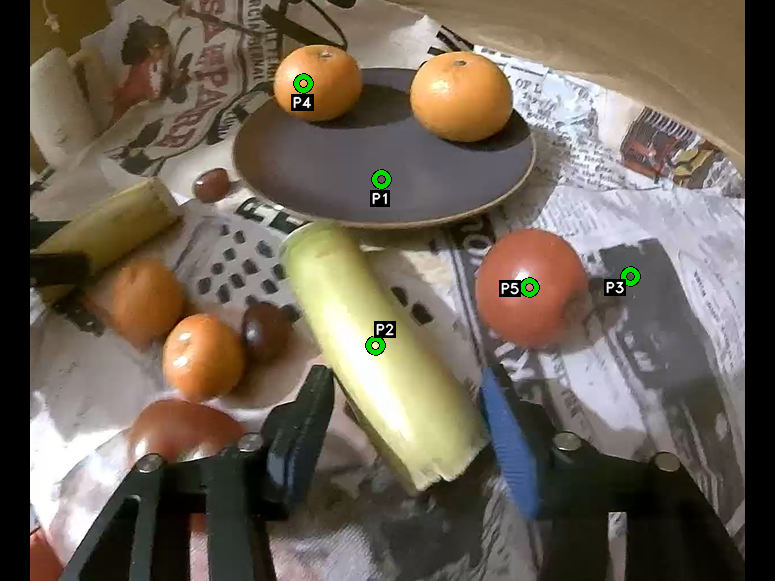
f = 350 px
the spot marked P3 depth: 162 millimetres.
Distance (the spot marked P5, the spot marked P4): 191 millimetres.
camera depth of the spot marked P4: 200 millimetres.
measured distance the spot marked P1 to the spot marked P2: 119 millimetres.
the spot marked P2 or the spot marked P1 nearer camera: The spot marked P2.
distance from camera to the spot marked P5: 119 millimetres.
